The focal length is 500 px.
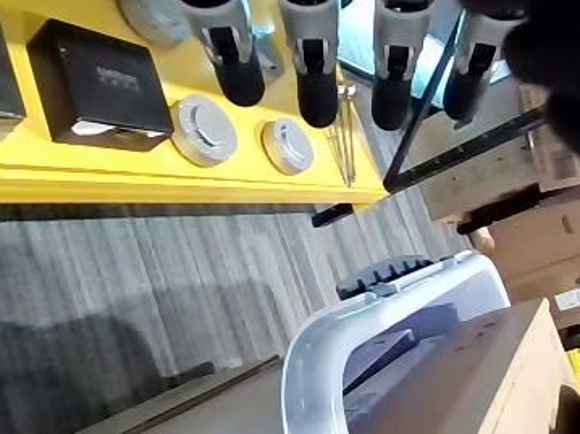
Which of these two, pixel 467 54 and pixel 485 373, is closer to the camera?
pixel 467 54

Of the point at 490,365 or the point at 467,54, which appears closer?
the point at 467,54

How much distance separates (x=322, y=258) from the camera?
3.207 feet

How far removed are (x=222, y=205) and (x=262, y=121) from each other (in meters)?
0.17

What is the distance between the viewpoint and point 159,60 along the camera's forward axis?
63.2 cm

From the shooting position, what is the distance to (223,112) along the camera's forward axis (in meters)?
0.65

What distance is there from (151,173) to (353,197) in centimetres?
43.1

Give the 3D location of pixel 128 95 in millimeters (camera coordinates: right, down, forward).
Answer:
(-156, -118, 533)

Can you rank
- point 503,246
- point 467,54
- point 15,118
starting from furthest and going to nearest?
1. point 503,246
2. point 15,118
3. point 467,54

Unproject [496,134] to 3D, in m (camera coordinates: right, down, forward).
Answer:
(0.364, -0.145, 0.861)

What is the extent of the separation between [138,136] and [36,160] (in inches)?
3.68

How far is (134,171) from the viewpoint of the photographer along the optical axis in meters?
0.55

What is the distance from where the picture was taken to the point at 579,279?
156.4cm

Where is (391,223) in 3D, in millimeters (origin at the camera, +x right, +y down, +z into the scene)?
(255, 16, 1233)

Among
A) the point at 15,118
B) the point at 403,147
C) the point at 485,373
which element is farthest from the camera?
the point at 403,147

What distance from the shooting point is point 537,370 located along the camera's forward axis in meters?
0.35

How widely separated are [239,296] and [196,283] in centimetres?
8.2

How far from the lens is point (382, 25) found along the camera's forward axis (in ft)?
0.43

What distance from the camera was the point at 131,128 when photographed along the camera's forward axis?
524 millimetres

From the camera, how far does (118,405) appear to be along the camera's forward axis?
1.933ft

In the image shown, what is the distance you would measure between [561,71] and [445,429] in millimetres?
232

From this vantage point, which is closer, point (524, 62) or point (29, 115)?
point (524, 62)

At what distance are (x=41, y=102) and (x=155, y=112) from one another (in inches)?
3.94
